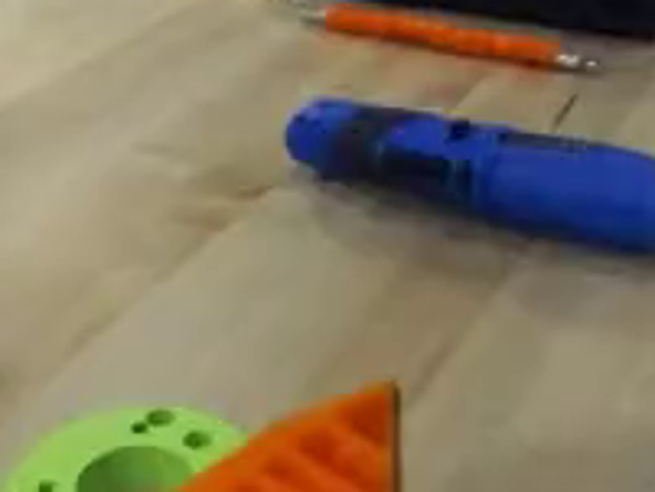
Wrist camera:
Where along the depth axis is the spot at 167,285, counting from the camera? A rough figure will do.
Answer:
roughly 53 cm
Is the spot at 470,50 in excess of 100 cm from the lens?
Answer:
no
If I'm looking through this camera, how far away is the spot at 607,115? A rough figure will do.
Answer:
roughly 69 cm
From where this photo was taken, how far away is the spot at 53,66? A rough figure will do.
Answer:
roughly 76 cm
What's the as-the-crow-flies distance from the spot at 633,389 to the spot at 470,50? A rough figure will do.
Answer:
roughly 35 cm
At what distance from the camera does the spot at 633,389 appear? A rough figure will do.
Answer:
roughly 46 cm
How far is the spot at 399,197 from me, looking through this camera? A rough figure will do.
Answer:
roughly 60 cm
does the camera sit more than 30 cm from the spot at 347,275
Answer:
yes
